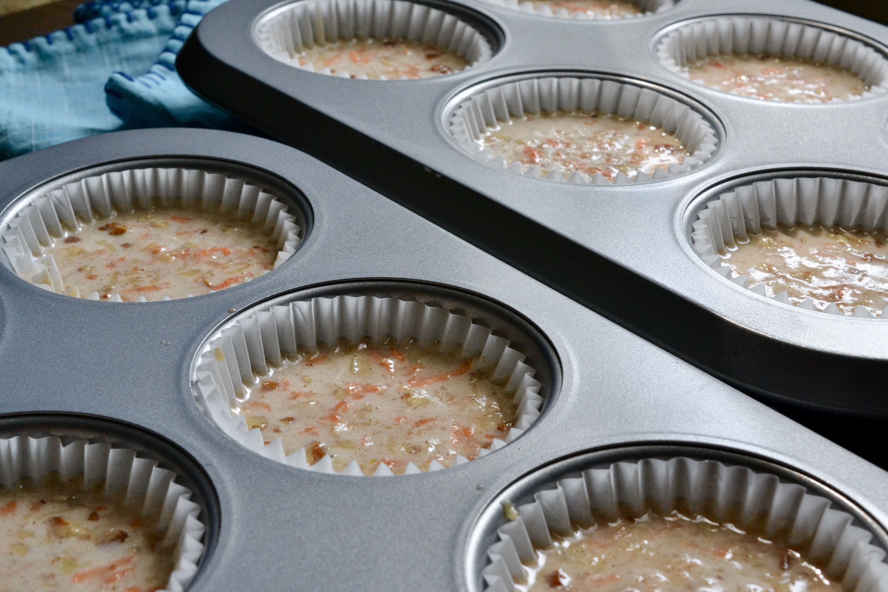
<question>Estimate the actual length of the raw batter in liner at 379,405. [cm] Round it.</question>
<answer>5 cm.</answer>
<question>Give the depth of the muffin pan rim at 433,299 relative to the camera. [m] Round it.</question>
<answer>0.29 m.</answer>
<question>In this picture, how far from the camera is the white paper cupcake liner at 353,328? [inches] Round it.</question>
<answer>11 in.</answer>
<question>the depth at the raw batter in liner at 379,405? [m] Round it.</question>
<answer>0.28 m.</answer>
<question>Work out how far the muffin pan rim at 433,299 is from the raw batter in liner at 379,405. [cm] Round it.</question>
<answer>3 cm.</answer>
